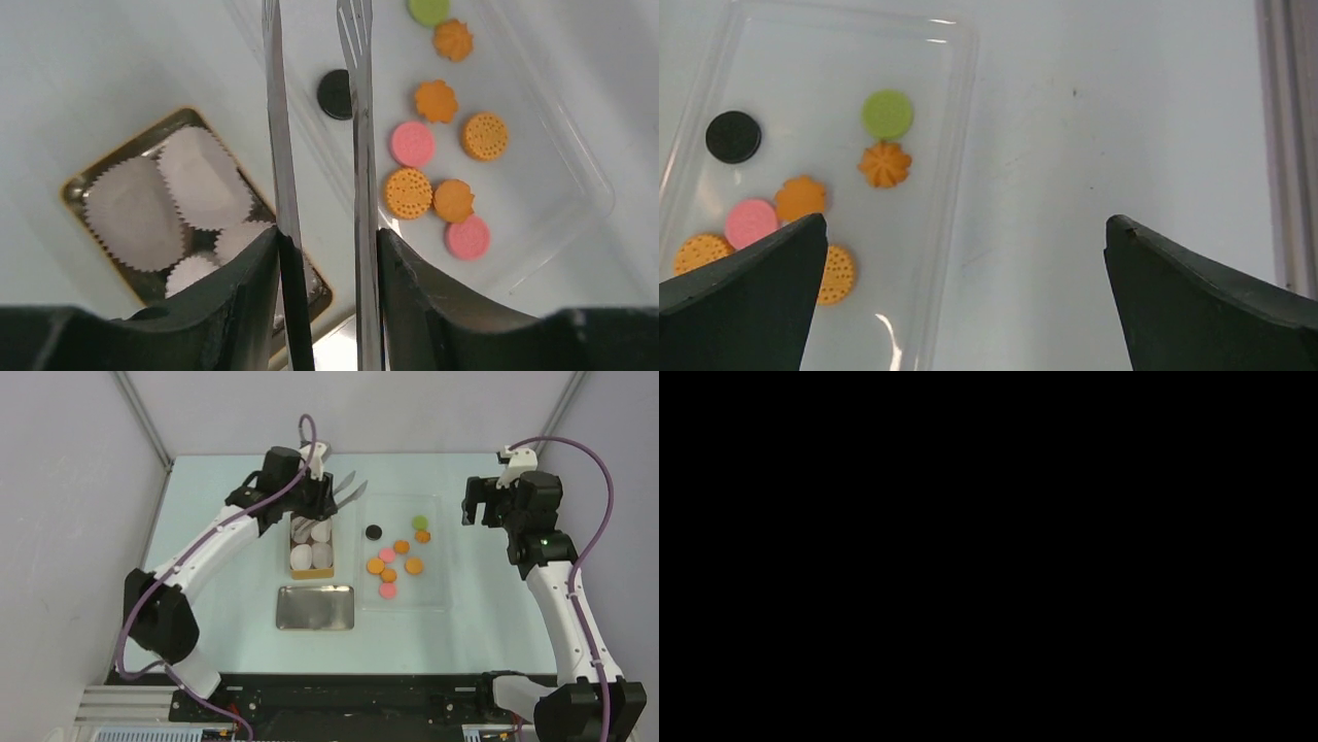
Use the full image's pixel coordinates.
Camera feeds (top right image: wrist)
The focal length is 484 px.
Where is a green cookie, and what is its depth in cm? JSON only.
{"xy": [886, 113], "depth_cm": 42.3}
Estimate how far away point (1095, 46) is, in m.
0.449
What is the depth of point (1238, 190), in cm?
41.2
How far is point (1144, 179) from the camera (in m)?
0.415
